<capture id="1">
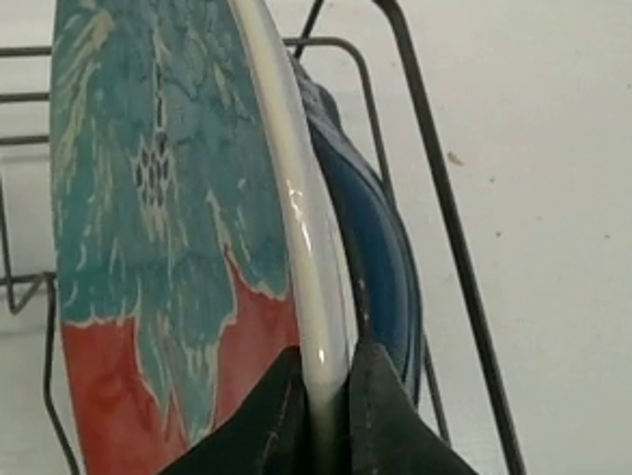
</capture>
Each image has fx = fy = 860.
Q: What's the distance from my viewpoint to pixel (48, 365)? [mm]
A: 362
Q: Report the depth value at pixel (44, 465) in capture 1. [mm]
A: 351
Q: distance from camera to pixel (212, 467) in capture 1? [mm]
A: 92
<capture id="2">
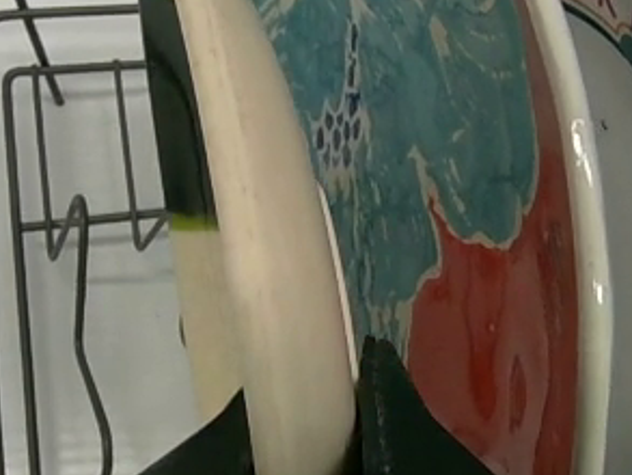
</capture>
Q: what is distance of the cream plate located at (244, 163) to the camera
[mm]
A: 103
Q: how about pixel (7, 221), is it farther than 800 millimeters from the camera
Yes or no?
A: No
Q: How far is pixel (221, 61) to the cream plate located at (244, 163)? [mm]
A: 15
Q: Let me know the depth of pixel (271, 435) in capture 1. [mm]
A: 102
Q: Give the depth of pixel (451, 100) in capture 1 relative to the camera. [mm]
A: 461
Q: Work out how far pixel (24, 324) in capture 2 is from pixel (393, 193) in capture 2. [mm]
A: 164
